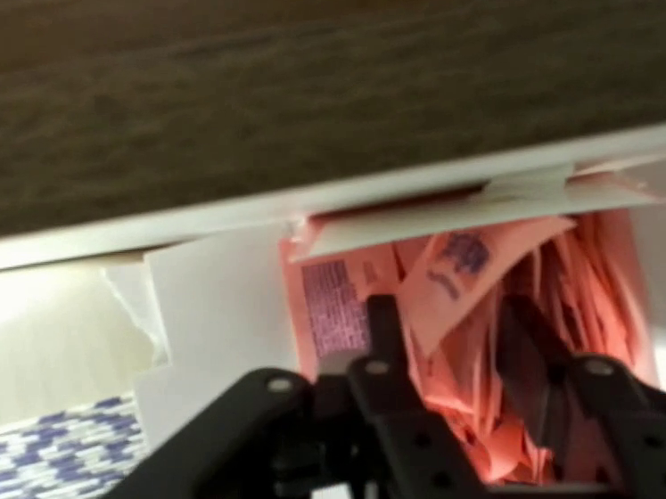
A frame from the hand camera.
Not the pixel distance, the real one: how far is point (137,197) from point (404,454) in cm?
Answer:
Approximately 5.1 cm.
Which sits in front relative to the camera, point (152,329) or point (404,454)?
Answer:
Point (404,454).
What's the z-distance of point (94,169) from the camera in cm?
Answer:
Approximately 8.0 cm.
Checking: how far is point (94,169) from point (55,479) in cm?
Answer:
Approximately 7.7 cm.
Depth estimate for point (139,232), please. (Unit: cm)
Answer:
Approximately 9.8 cm.
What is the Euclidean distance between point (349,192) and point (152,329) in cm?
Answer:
Approximately 7.5 cm.
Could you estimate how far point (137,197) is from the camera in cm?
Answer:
Approximately 8.0 cm.
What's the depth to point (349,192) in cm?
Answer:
Approximately 9.3 cm.
